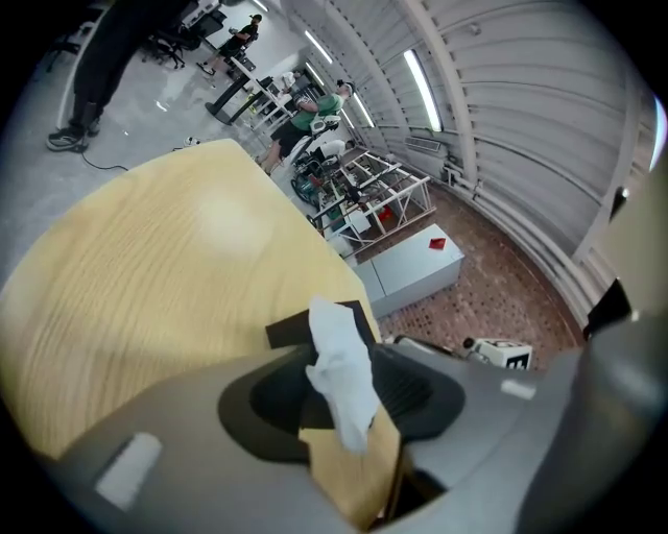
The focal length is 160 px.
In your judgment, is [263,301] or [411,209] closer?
[263,301]

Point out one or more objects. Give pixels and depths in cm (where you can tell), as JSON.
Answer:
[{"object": "box", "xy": [290, 331], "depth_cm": 14.4}, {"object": "tissue", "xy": [350, 402]}]

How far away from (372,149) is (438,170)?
3.429m

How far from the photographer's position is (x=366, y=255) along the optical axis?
2693mm

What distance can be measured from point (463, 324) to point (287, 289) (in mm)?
1929

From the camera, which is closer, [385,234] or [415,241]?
[415,241]

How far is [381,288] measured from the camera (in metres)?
1.530

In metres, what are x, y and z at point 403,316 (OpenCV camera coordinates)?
(0.815, 0.617, 1.805)

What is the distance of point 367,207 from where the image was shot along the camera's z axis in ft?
7.670

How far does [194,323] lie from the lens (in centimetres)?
9.6

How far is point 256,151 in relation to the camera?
6.987ft

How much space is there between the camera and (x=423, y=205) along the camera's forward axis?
243.5 centimetres

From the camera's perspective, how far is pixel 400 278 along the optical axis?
1.470 m

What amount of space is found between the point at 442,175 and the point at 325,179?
294.1 centimetres

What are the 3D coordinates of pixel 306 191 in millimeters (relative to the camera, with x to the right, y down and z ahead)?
(-618, -1522, 2982)

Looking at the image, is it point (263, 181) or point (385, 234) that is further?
point (385, 234)

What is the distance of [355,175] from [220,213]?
410.9 cm

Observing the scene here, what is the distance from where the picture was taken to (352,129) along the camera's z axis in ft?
15.750
